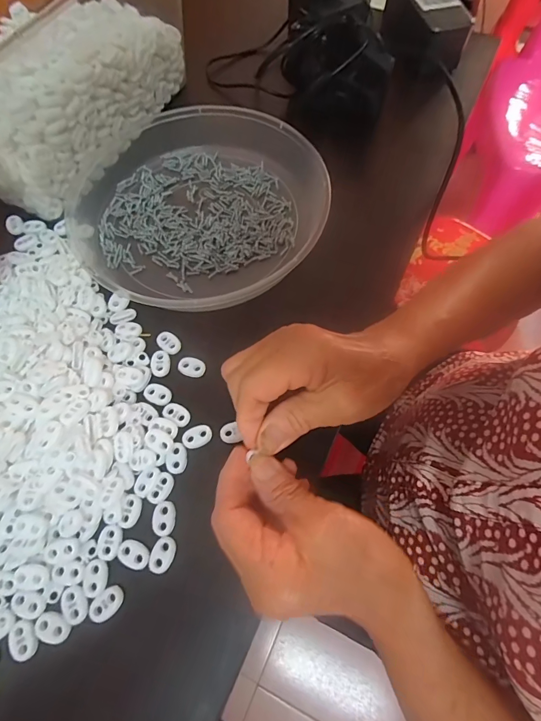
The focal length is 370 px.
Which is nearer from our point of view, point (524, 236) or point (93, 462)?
point (93, 462)

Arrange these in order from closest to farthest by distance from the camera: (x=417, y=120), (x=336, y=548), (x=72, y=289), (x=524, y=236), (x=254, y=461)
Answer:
1. (x=336, y=548)
2. (x=254, y=461)
3. (x=524, y=236)
4. (x=72, y=289)
5. (x=417, y=120)

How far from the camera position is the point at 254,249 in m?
0.354

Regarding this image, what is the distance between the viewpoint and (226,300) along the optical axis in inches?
11.80

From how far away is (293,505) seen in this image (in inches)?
7.90

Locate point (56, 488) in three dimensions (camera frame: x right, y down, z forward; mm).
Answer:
(-148, 88, 258)

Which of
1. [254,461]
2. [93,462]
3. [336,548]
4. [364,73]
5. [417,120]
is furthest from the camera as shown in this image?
[417,120]

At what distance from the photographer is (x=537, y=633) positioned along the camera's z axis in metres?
0.195

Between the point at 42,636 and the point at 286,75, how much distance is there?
55.8 centimetres

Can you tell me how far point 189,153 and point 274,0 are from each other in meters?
0.326

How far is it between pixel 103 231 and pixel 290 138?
0.675 ft

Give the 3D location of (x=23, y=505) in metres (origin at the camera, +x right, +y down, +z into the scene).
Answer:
(-0.166, 0.097, 0.251)

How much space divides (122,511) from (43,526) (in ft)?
0.166

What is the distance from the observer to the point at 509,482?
0.778 feet

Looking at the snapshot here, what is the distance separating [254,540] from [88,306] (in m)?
0.247

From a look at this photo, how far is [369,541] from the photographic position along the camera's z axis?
191 mm

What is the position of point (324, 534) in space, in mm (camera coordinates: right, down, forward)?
(27, 87, 187)

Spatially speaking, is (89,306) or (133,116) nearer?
(89,306)

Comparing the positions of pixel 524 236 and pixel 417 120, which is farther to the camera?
pixel 417 120

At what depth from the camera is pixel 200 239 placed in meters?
0.358

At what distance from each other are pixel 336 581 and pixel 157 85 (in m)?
0.497

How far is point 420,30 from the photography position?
41.6 cm

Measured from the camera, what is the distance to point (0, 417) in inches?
10.53
